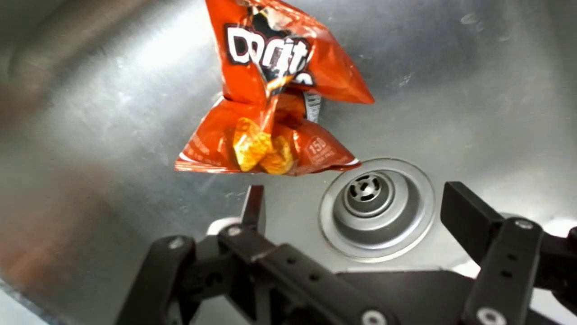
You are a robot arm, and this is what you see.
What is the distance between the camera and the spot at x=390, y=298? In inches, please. 3.4
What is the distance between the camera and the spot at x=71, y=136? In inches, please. 9.9
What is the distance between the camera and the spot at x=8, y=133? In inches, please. 9.4
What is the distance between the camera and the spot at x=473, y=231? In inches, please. 5.2
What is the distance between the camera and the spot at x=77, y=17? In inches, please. 8.7
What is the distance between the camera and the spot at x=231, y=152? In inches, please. 7.6
